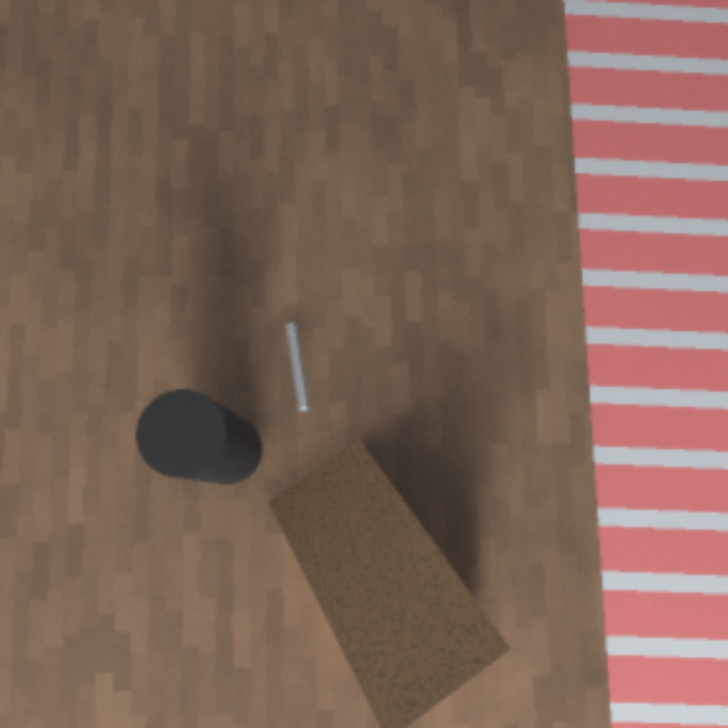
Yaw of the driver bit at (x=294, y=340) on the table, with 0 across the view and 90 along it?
81°
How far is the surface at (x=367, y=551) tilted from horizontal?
43°
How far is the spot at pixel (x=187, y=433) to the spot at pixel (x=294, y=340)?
10.6 cm
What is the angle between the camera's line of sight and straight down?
11°
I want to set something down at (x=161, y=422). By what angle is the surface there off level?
0°
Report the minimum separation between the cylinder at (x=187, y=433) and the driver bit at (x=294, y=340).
2.4 cm
